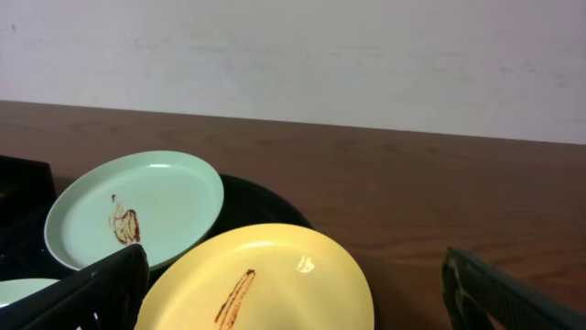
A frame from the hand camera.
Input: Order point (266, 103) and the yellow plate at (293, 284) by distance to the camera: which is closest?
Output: the yellow plate at (293, 284)
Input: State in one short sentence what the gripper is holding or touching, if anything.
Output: The gripper does not appear to be holding anything.
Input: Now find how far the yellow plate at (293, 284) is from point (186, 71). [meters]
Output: 0.483 m
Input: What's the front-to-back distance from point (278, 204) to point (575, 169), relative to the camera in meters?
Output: 0.112 m
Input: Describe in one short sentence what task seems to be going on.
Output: The gripper seems to be handling or clearing dirty plates, though the exact task isn't clear.
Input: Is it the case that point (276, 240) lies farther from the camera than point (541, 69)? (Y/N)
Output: N
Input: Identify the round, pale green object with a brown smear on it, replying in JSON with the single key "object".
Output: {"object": "plate"}
